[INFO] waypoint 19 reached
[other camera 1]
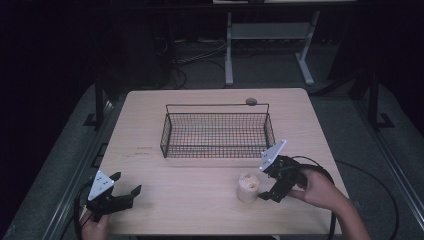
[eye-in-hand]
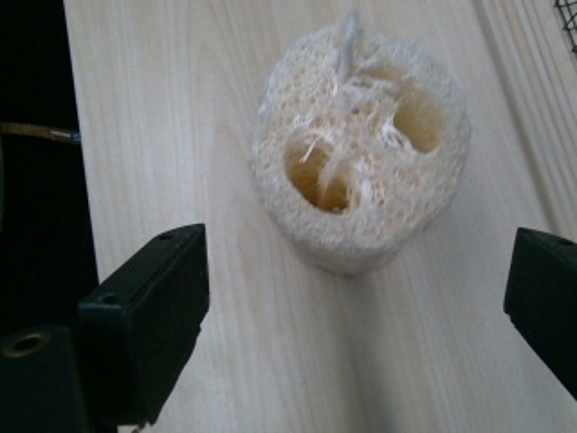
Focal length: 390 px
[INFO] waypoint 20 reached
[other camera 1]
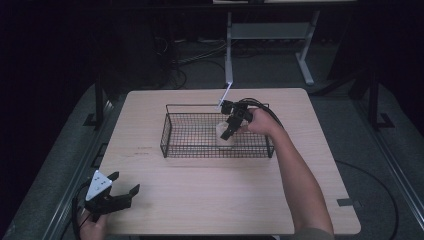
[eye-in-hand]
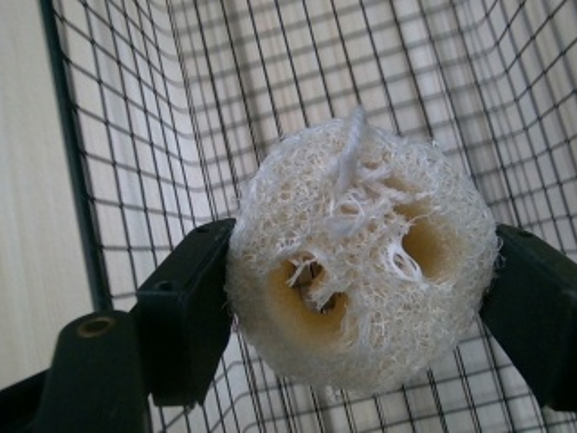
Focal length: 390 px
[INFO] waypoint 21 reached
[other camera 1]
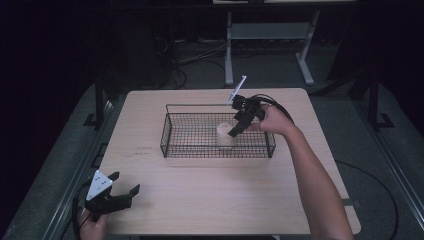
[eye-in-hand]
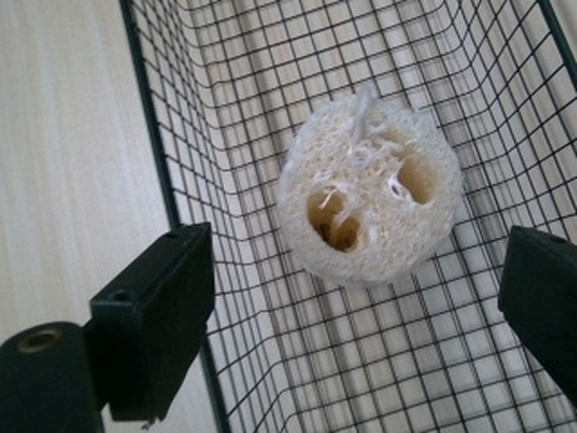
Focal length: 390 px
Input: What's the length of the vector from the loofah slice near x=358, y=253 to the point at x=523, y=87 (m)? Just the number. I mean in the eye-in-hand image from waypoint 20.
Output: 0.141
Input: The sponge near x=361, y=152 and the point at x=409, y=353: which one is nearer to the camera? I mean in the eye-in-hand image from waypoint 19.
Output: sponge near x=361, y=152
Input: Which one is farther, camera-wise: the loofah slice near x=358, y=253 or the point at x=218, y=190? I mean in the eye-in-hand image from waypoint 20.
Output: point at x=218, y=190
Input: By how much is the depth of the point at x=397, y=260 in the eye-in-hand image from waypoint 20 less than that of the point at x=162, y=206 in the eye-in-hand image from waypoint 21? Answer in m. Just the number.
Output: 0.153
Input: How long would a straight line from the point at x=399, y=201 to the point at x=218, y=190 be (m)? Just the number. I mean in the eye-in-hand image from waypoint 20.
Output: 0.125
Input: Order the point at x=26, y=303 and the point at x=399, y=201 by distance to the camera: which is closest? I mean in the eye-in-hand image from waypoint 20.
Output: point at x=399, y=201
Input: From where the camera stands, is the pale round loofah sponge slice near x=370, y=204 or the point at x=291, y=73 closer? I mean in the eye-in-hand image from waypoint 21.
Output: pale round loofah sponge slice near x=370, y=204
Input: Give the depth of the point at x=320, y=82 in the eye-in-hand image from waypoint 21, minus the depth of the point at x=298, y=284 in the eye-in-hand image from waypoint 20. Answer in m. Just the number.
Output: 0.143
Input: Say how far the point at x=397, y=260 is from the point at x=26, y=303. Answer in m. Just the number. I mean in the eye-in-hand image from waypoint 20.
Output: 0.194
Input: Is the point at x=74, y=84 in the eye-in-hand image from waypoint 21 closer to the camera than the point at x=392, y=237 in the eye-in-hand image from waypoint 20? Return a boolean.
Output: False
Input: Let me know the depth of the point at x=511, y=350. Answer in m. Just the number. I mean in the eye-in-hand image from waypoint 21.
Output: 0.184
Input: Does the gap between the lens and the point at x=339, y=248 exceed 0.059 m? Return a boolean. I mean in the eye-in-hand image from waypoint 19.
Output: True
